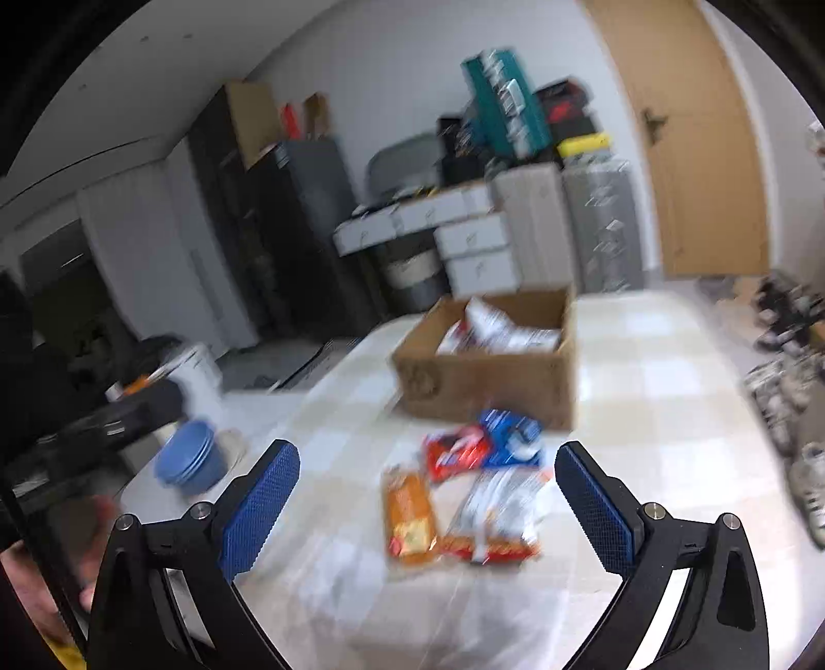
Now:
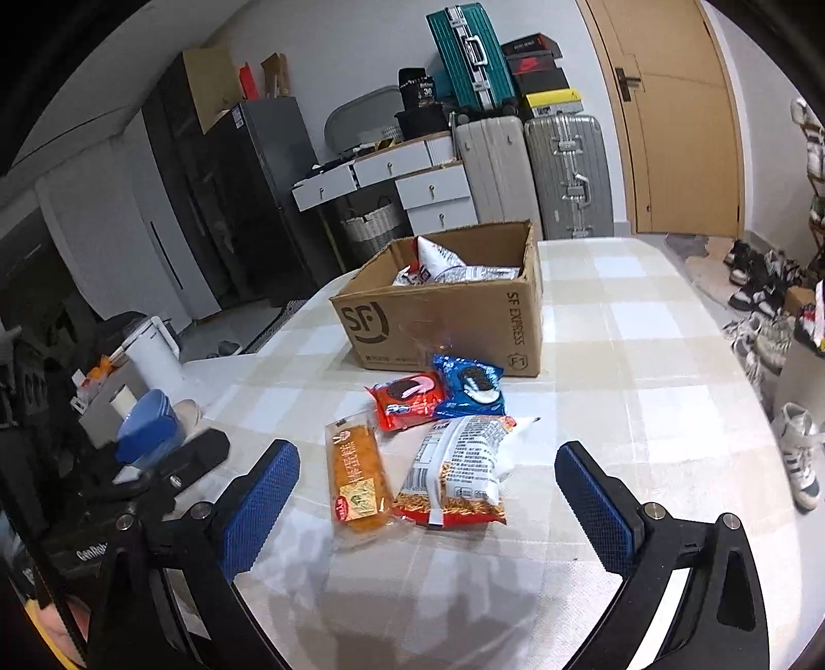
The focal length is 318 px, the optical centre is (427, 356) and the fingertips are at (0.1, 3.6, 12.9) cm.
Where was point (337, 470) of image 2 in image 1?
[392, 512]
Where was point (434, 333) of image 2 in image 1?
[481, 393]
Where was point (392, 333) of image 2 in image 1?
[442, 391]
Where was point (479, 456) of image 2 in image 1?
[519, 504]
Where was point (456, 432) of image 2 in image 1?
[500, 483]
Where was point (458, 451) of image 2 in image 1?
[502, 499]
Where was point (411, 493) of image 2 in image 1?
[458, 534]
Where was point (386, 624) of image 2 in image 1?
[427, 643]
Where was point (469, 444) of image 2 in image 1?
[511, 493]
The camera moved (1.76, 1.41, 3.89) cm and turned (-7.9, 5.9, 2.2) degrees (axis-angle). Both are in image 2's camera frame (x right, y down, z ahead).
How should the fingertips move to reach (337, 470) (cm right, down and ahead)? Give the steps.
In image 1: (392, 512)
Lens distortion: too large to triangulate
Estimated depth ≈ 23.9 cm
Right of the camera ≈ -7.3 cm
Down from the camera ≈ 9.2 cm
Offset = (right, down, depth) - fingertips = (-7.3, 9.2, 23.9) - (0.1, 3.6, 12.9) = (-7.4, 5.6, 11.0) cm
Between the fingers? no
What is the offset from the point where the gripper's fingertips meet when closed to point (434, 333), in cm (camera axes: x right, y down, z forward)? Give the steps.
In image 1: (481, 393)
Lens distortion: too large to triangulate
Estimated depth ≈ 31.3 cm
Right of the camera = (x - centre x) × depth / focal length = (434 - 427) × 31.3 / 318 = 0.7 cm
Down from the camera = (y - centre y) × depth / focal length = (333 - 356) × 31.3 / 318 = -2.3 cm
Offset = (right, down, depth) - fingertips = (0.7, -2.3, 31.3) - (0.1, 3.6, 12.9) = (0.6, -5.9, 18.4) cm
Between the fingers? no
